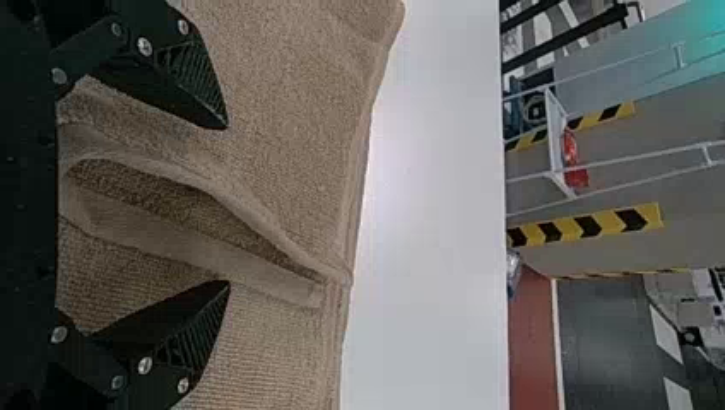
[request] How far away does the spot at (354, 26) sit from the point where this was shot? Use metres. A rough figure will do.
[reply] 0.29 metres
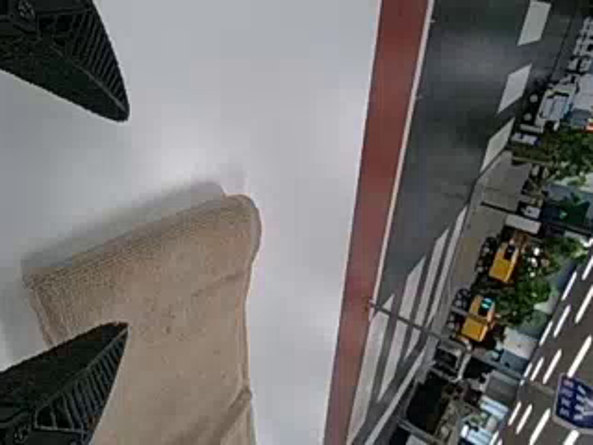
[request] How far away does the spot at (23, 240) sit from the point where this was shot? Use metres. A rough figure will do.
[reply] 0.22 metres
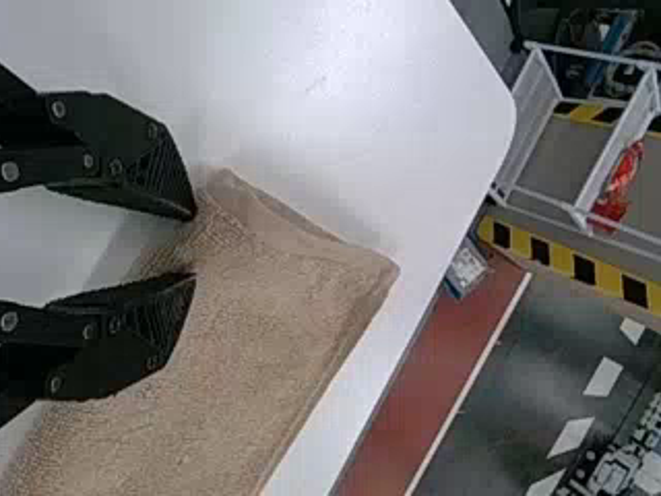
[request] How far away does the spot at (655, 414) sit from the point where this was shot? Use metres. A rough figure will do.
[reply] 10.93 metres
